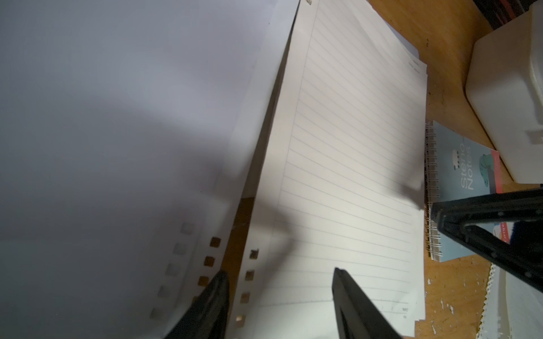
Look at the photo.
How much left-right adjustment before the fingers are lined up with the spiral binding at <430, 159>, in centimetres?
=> That's 18.1 cm right.
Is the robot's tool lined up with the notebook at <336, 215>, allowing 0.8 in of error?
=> no
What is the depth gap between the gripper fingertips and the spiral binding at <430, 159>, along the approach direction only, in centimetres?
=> About 14.2 cm.
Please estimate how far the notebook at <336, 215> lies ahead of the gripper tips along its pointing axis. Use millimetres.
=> 46 mm in the pointing direction.
